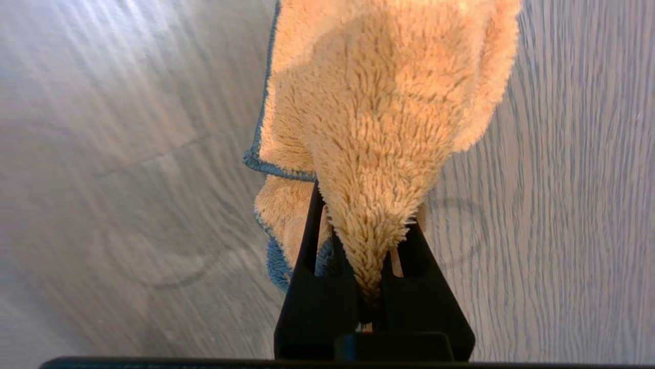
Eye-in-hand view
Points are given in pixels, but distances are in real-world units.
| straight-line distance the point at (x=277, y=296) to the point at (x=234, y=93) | 17 cm |
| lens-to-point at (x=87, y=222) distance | 25 cm |
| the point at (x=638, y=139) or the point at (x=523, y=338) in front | The point at (x=638, y=139) |
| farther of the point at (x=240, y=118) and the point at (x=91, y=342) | The point at (x=91, y=342) |
